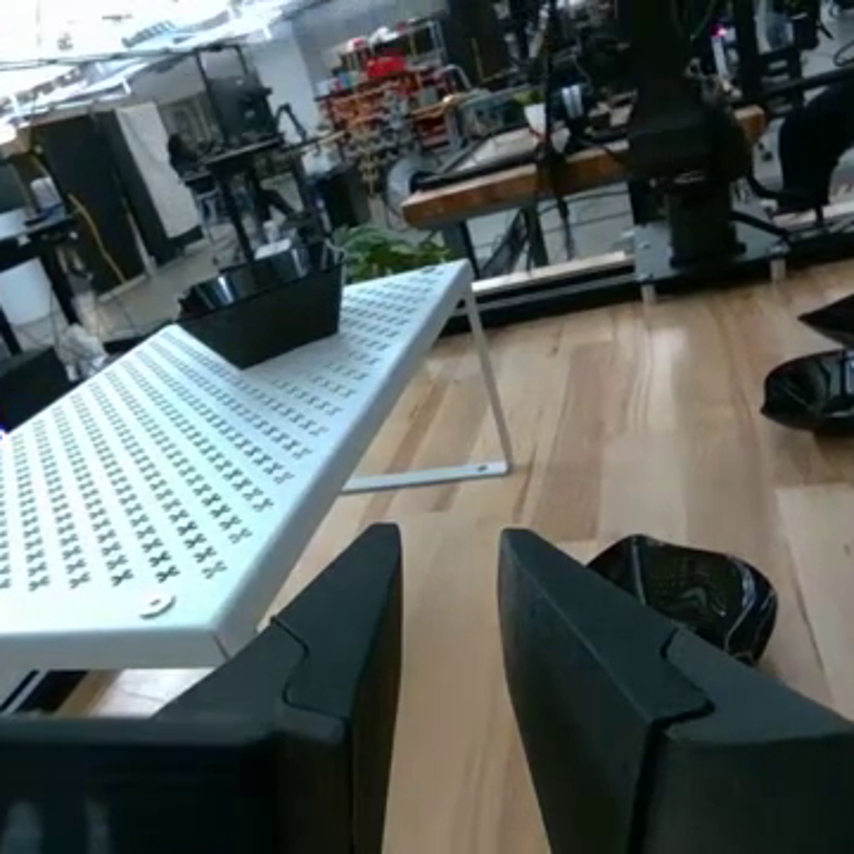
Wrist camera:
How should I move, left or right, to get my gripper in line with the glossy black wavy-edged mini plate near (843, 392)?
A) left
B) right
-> B
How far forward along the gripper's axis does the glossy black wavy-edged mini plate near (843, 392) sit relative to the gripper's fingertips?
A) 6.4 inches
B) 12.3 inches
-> B
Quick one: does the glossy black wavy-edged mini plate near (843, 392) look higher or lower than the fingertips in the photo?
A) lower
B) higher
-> B
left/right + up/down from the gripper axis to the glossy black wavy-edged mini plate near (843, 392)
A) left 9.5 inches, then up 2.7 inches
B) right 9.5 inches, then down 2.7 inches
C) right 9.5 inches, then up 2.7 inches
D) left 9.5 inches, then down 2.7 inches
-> B
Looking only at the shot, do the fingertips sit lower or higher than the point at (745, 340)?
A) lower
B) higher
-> A
